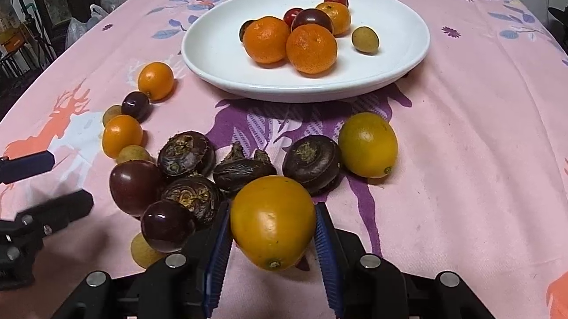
How wide is the yellow-orange oval citrus fruit, so I know how far to open the claw?
-> 3.6 cm.
Give the 3D distance separating the white oval ceramic plate at column 228, row 71 and the pink deer-print tablecloth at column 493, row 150.
A. 50.3 cm
B. 24.2 cm
-> B
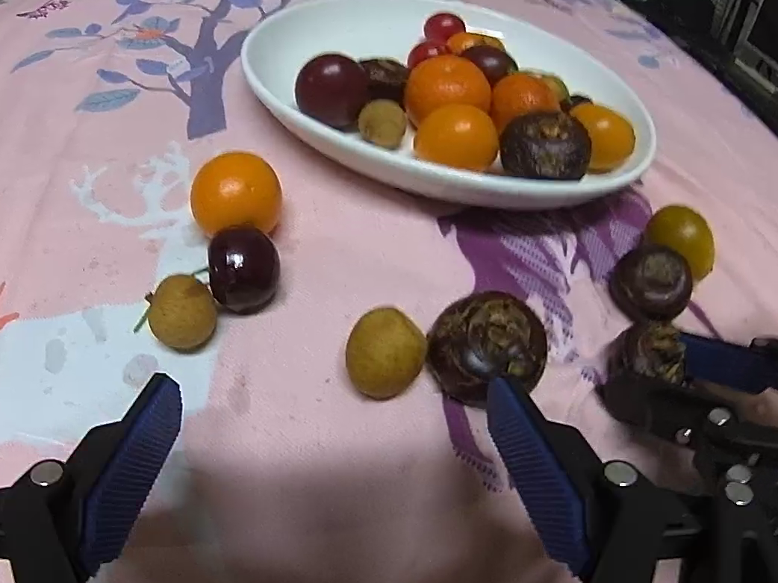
Give the 3D distance separating the longan at column 385, row 353 and the dark cherry at column 243, row 267.
A. 2.9 cm
B. 5.5 cm
-> B
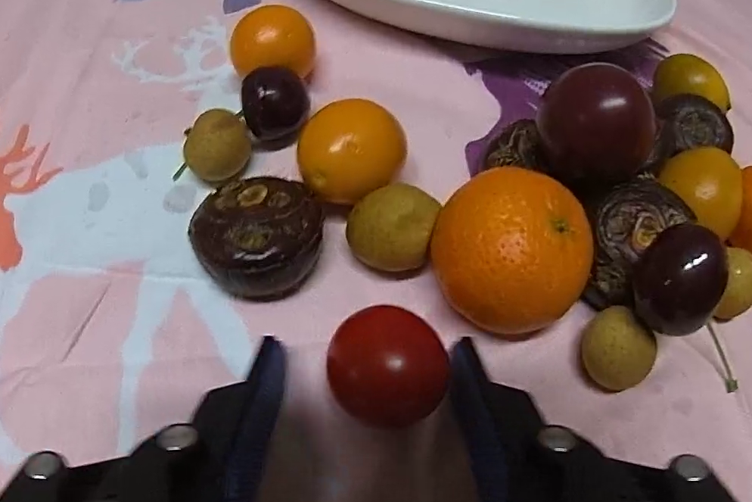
Give the 3D distance separating the small red tomato at column 388, row 364 and the large orange at column 513, row 249.
A. 4.0 cm
B. 2.4 cm
C. 6.8 cm
-> A
